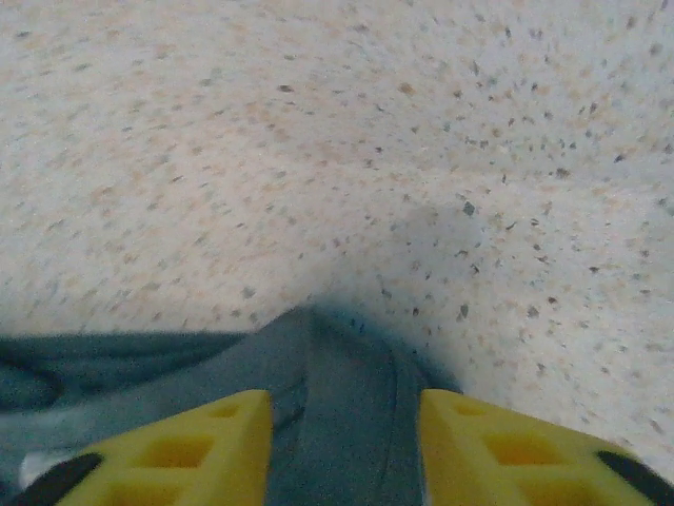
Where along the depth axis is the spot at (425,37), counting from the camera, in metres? 0.126 m
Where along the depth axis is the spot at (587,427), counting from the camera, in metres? 0.122 m
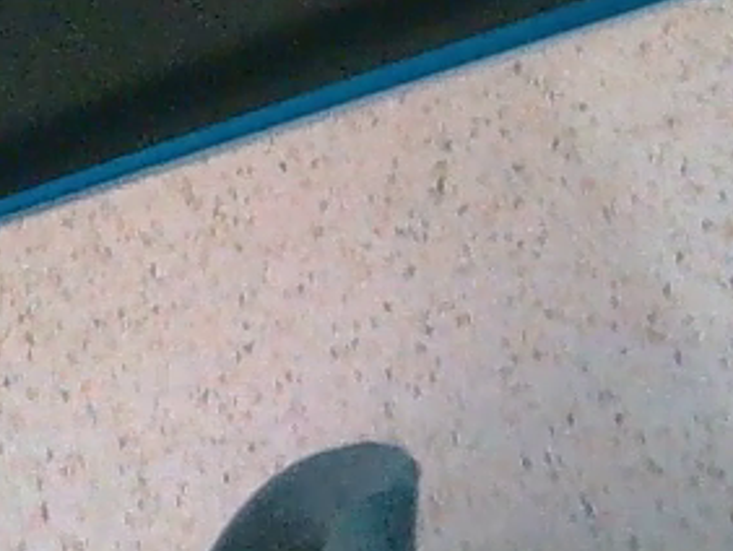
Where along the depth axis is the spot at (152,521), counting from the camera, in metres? 0.308 m
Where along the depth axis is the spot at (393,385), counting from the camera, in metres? 0.290 m
